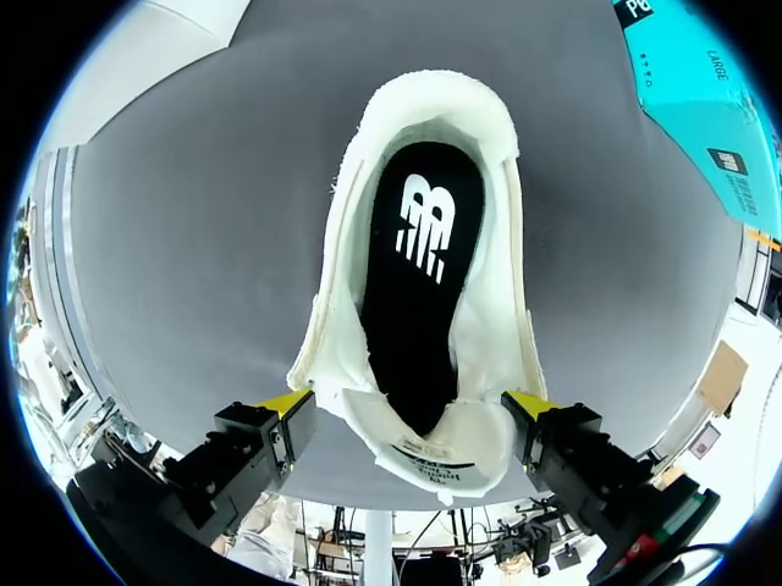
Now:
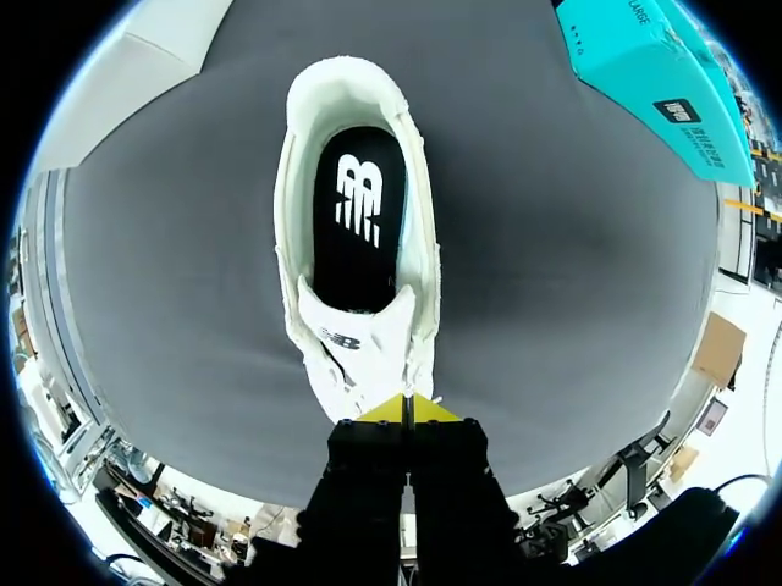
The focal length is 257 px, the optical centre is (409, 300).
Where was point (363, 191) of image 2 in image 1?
[431, 220]
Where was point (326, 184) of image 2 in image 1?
[388, 205]
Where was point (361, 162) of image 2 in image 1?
[431, 187]
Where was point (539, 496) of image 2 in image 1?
[529, 497]
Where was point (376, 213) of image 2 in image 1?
[444, 247]
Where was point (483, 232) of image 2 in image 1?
[538, 265]
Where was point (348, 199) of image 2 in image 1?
[413, 227]
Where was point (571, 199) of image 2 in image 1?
[621, 237]
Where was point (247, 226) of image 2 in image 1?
[281, 232]
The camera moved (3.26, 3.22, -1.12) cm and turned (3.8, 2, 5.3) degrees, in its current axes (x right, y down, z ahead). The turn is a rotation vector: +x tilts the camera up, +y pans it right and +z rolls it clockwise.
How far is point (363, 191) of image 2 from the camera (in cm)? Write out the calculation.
Same point in image 1: (431, 220)
Lens distortion: too large to triangulate
Estimated depth ≈ 14.6 cm
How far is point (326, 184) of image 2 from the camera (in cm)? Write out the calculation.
Same point in image 1: (388, 205)
Lens distortion: too large to triangulate
Estimated depth ≈ 14.6 cm
